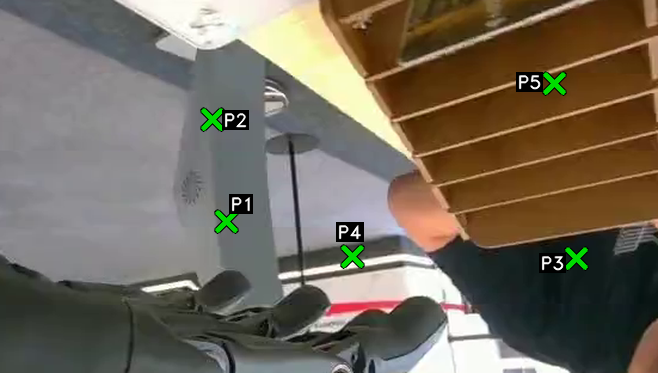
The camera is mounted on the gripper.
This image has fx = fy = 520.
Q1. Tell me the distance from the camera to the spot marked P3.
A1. ~0.76 m

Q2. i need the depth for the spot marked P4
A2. ~5.35 m

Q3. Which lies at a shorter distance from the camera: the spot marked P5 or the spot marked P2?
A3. the spot marked P5

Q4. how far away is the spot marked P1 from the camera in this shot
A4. ~1.31 m

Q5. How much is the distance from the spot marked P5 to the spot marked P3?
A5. ~0.62 m

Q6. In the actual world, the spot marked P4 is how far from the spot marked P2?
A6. ~4.13 m

